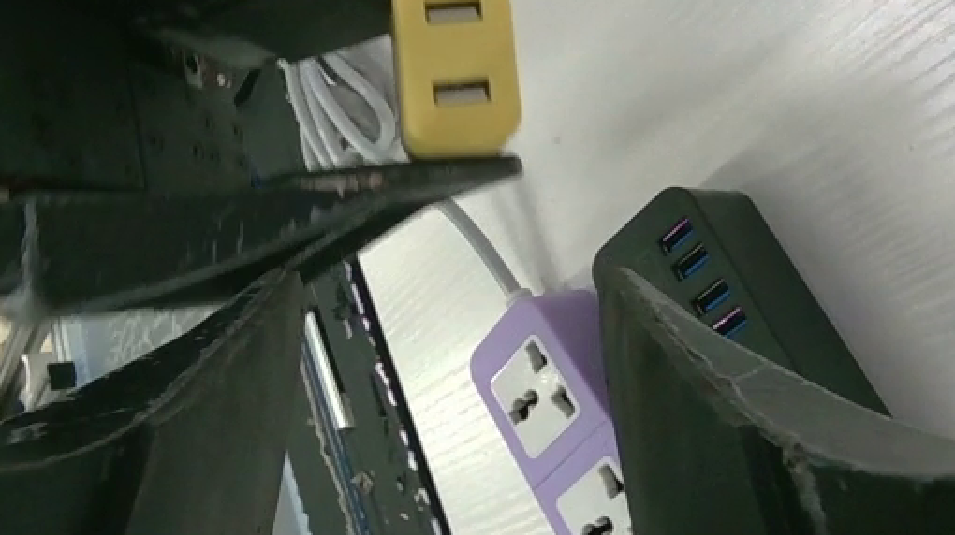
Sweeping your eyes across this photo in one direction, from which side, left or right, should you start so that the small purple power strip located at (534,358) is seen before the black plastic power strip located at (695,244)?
left
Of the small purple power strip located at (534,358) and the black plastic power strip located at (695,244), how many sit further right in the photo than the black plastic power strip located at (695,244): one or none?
none
